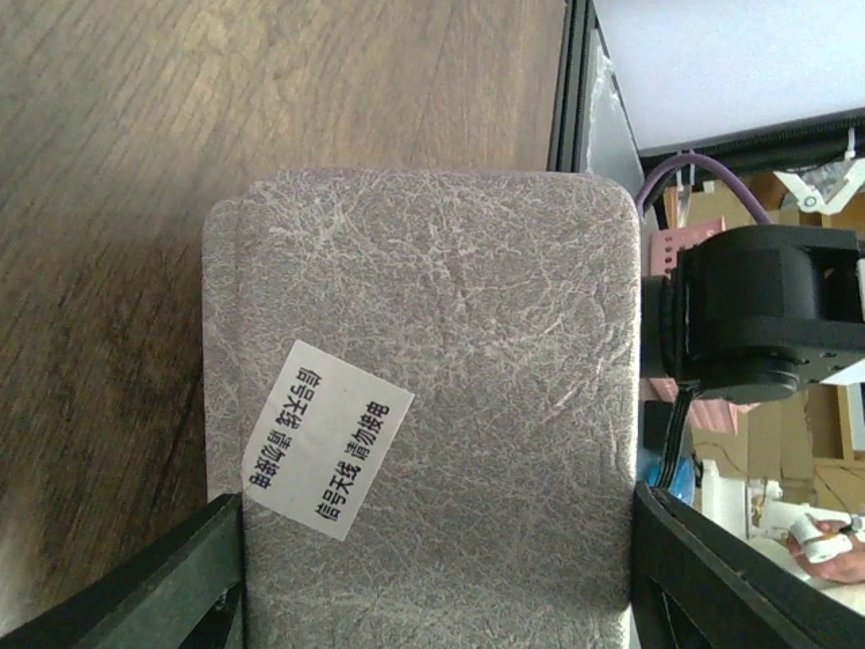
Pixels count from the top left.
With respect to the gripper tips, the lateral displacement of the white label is two centimetres to the left.
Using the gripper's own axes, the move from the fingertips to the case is zero centimetres to the left, four centimetres up and zero centimetres forward.
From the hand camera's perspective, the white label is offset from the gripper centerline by two centimetres up.
